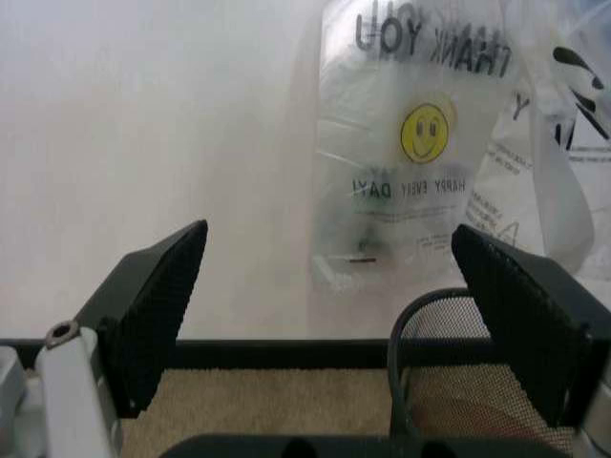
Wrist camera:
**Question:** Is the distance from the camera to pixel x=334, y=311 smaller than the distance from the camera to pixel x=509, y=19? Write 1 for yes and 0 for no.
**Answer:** 0

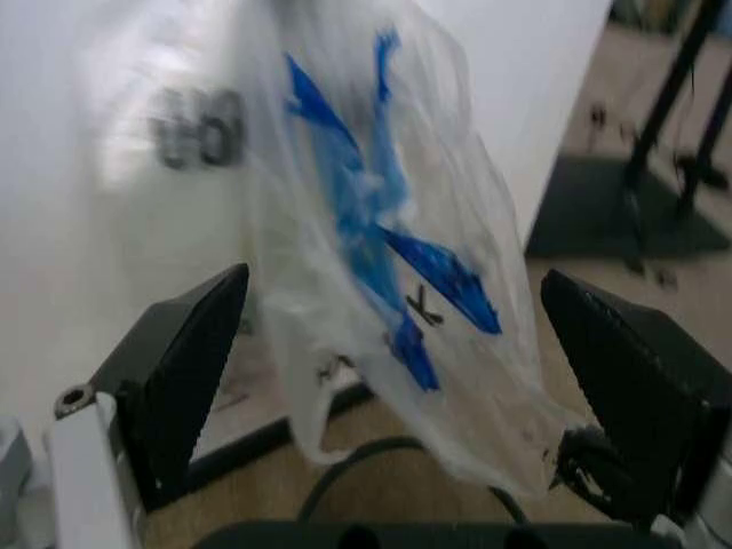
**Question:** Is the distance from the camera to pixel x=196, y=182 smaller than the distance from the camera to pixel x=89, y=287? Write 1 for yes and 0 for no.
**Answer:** 1

